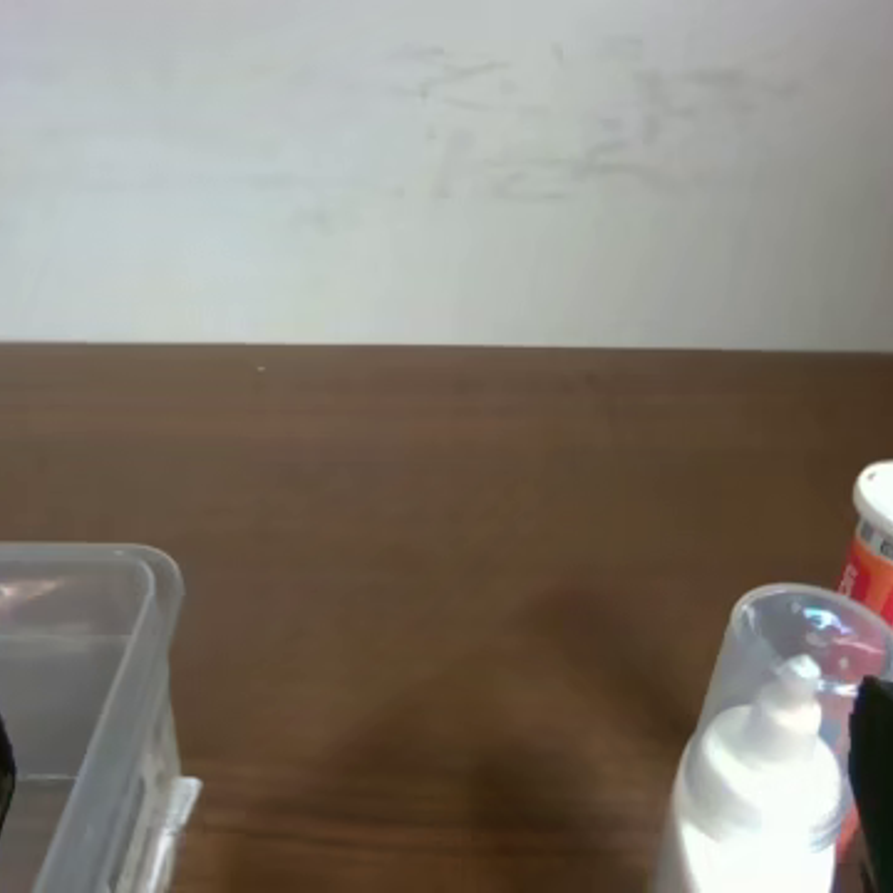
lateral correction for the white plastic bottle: right
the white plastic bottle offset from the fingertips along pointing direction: 4.1cm
